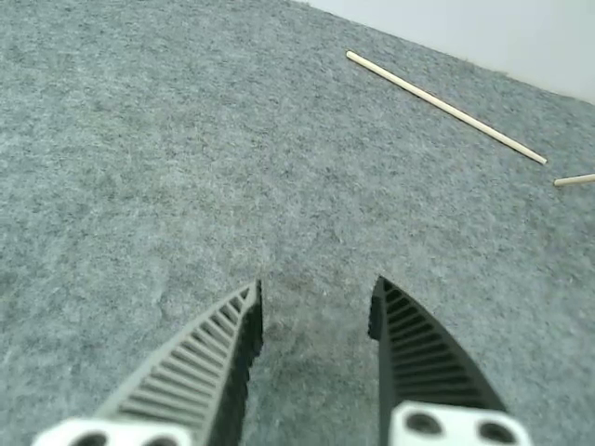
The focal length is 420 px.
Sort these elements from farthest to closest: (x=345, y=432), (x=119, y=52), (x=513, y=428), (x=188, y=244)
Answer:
(x=119, y=52), (x=188, y=244), (x=345, y=432), (x=513, y=428)

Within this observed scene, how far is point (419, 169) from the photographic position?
309 millimetres

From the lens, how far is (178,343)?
0.10 m

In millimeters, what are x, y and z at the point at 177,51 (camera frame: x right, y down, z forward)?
(-86, -125, 305)

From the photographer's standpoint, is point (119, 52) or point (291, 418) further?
point (119, 52)

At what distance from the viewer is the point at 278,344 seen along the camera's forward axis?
7.83 inches

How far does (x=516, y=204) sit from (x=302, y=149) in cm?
16.9

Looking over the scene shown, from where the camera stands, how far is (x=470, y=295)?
0.828 feet

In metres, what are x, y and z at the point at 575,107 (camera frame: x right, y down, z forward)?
(0.297, -0.123, 0.445)

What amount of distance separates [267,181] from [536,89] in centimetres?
34.9

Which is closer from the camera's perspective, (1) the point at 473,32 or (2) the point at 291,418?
(2) the point at 291,418

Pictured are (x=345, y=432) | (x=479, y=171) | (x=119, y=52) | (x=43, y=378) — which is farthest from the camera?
(x=479, y=171)

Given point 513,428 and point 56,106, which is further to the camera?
point 56,106

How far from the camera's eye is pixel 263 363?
7.54 inches

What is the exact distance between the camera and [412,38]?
0.42 metres

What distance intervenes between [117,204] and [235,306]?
0.410 feet

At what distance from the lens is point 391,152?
310 millimetres

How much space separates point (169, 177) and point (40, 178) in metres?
0.06

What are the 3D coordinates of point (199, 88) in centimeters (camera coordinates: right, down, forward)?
(-6.6, -9.3, 28.9)

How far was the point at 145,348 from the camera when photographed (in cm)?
18.1

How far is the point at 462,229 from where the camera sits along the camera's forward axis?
0.932 feet

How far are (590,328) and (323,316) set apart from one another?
0.18 meters

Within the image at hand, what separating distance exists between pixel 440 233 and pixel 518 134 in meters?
0.17
